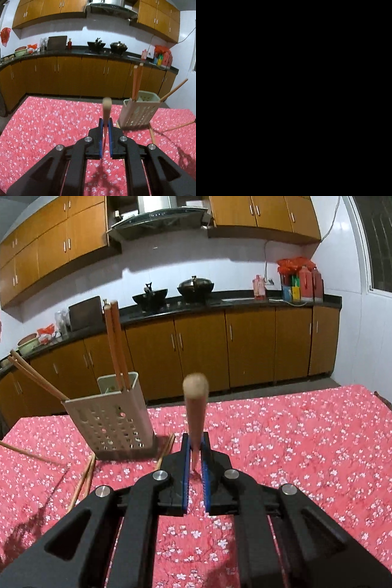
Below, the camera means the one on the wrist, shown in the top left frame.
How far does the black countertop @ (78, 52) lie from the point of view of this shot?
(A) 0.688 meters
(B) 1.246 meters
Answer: B
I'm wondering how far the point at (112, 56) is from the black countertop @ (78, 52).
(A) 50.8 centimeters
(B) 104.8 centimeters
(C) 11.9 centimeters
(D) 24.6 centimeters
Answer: A
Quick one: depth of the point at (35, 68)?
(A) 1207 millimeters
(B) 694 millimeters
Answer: A
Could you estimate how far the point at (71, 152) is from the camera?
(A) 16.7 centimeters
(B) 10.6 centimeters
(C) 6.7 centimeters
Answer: C
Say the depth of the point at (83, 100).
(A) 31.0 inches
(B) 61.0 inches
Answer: B
